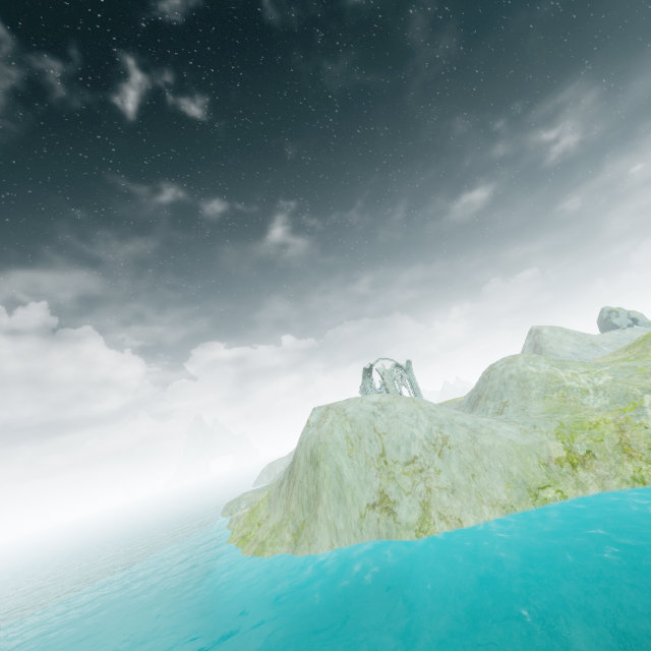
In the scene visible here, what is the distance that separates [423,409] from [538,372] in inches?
395

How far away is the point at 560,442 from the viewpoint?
18.7 meters

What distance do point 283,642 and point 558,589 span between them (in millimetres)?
12958

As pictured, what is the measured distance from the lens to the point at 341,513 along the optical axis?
2059 cm

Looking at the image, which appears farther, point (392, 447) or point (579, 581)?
point (392, 447)

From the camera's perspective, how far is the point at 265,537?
2461 cm

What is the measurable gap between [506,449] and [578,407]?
624 cm

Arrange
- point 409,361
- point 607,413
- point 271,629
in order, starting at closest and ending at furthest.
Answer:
point 271,629 → point 607,413 → point 409,361

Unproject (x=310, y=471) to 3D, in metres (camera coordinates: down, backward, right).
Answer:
(10.52, -23.45, -1.06)

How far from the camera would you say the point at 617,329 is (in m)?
64.6

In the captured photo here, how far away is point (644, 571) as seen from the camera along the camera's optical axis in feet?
42.2

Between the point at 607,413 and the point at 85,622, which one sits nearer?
the point at 607,413

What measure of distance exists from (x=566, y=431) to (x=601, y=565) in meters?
7.30

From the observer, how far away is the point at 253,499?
45.8m

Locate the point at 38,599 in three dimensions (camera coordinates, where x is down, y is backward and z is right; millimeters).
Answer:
(51979, -61719, -54486)

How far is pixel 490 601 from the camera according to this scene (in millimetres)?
13758

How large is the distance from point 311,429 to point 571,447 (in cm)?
1686

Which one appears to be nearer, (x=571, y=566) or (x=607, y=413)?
(x=571, y=566)

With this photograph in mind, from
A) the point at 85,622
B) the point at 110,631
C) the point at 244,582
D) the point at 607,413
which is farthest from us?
the point at 85,622

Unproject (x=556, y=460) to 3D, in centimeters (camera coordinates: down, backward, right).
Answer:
(752, -1817, 1292)

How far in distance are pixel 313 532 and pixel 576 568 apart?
13765 millimetres

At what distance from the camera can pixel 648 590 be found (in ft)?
40.6

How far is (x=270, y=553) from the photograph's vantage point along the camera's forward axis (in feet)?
73.1
